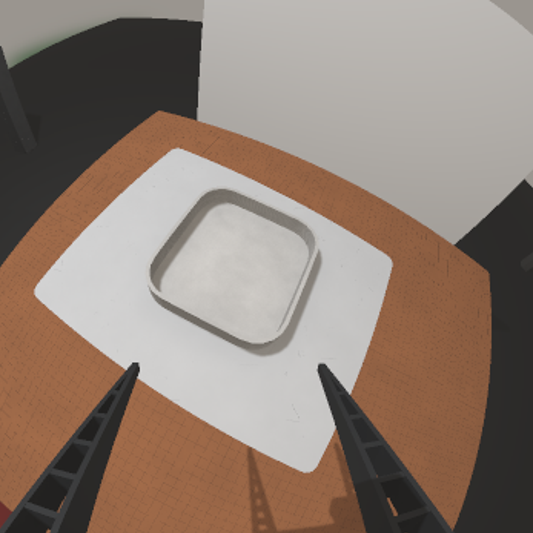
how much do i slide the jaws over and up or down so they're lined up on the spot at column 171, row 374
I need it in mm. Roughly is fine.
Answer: 73 mm left, 130 mm down
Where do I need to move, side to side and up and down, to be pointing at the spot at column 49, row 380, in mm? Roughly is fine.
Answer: 237 mm left, 133 mm down
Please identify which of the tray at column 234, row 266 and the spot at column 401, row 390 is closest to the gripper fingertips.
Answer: the tray
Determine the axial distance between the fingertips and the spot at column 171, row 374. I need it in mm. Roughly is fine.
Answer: 158 mm
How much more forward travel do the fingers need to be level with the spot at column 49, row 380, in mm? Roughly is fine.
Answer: 128 mm
